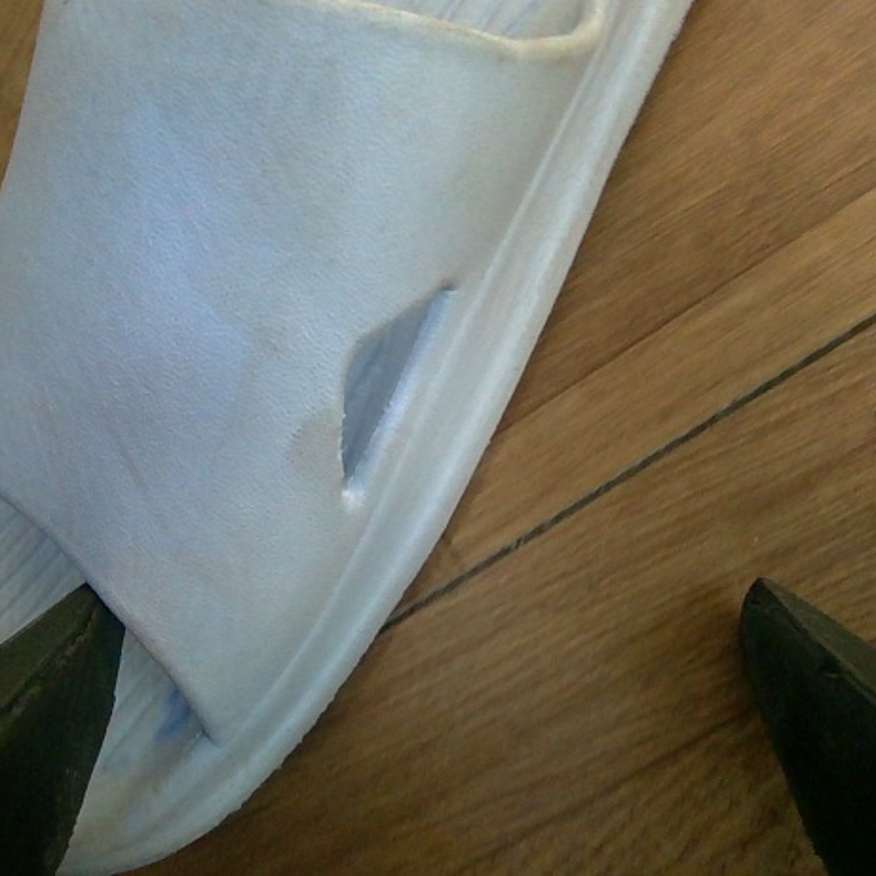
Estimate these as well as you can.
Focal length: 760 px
(1) Locate the pale blue slide sandal with one point. Format: JSON
Solution: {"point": [246, 348]}
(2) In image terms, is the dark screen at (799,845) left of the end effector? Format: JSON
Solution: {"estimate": null}
